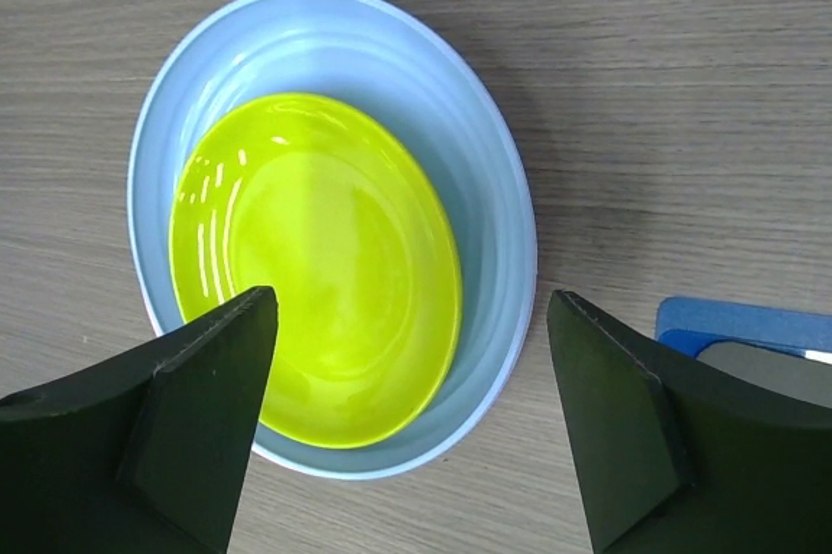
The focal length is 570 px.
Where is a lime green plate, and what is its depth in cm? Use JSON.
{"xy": [304, 201], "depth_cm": 24.1}
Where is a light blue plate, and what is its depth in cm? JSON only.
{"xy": [335, 42], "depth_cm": 22.3}
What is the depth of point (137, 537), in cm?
7.9
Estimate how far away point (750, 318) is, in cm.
19.6
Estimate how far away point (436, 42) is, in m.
0.184
